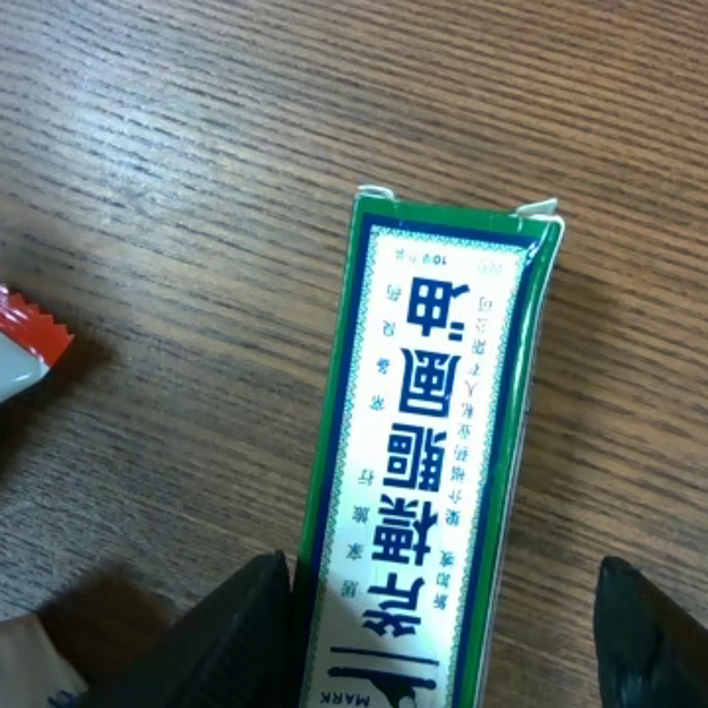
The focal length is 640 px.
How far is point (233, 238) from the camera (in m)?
0.126
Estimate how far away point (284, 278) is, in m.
0.125
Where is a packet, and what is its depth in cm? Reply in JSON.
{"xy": [449, 266], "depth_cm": 9.3}
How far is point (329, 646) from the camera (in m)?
0.090
